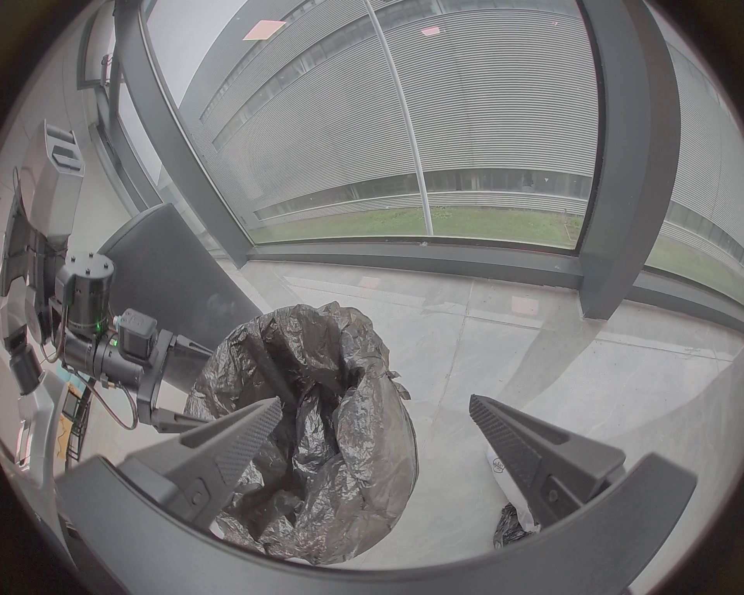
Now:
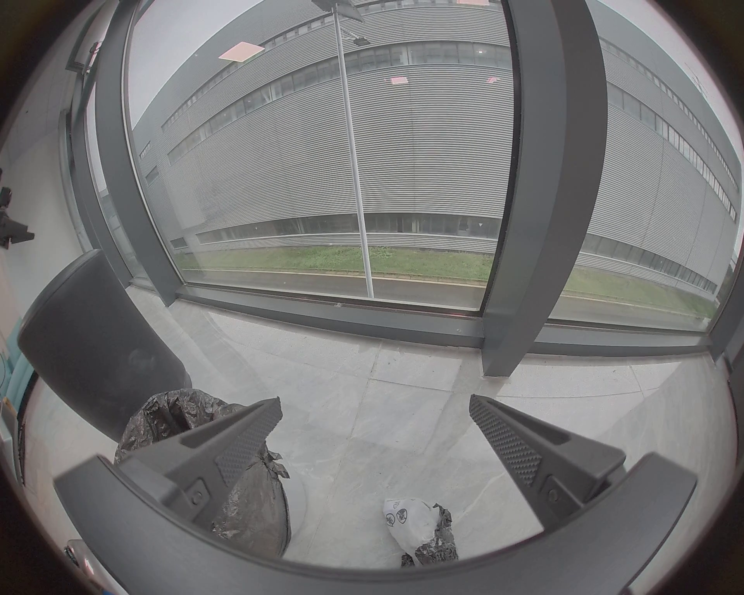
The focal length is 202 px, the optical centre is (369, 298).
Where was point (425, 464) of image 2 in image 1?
[530, 406]
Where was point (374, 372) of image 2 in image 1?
[469, 309]
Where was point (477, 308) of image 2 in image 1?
[572, 247]
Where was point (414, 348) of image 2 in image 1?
[509, 286]
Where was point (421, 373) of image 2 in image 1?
[519, 311]
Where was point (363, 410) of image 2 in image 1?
[461, 348]
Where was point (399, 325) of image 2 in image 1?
[493, 261]
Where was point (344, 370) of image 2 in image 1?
[437, 308]
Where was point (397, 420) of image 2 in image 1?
[499, 358]
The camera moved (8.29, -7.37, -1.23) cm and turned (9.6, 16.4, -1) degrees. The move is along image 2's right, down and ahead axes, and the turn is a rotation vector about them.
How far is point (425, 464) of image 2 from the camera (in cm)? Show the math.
Same point in image 1: (530, 406)
Lens distortion: too large to triangulate
Depth ≈ 29.5 cm
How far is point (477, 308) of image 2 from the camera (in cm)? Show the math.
Same point in image 1: (572, 247)
Lens distortion: too large to triangulate
Depth ≈ 49.0 cm
